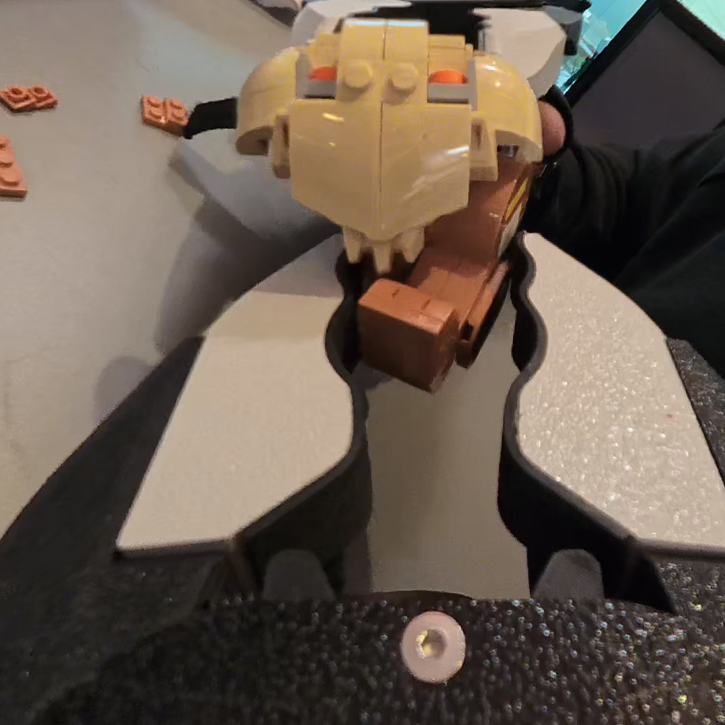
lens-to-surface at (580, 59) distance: 3659 millimeters.
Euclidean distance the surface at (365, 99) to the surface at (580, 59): 4598 millimeters.
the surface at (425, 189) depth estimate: 93 millimeters.
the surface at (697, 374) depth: 79 millimeters.
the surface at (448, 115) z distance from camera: 90 millimeters.
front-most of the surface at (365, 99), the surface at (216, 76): The surface at (365, 99).
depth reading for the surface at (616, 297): 96 millimeters.
